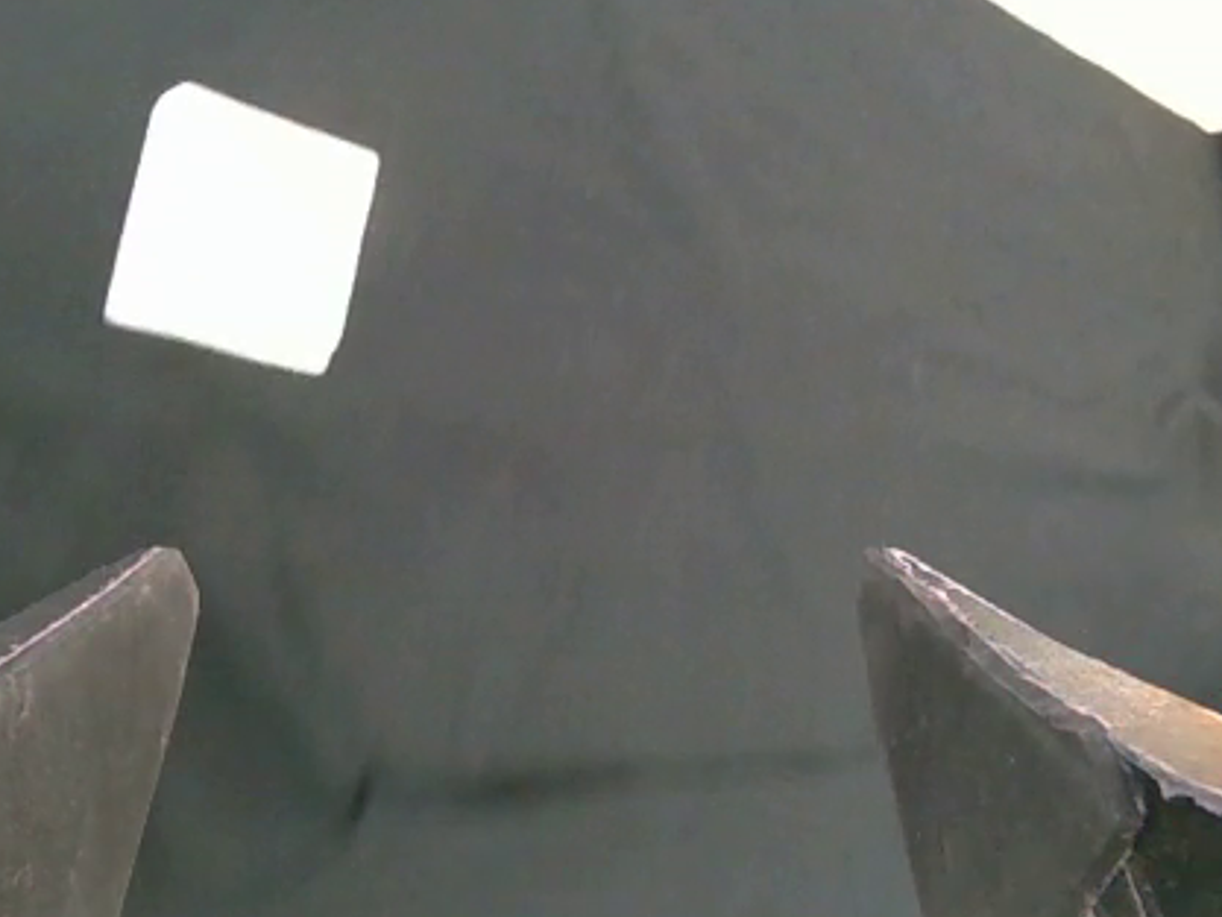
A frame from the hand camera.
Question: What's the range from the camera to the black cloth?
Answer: The black cloth sits about 0.337 metres away.

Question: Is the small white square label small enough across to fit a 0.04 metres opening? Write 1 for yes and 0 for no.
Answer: 0

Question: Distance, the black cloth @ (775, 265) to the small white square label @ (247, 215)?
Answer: They're about 0.155 metres apart.

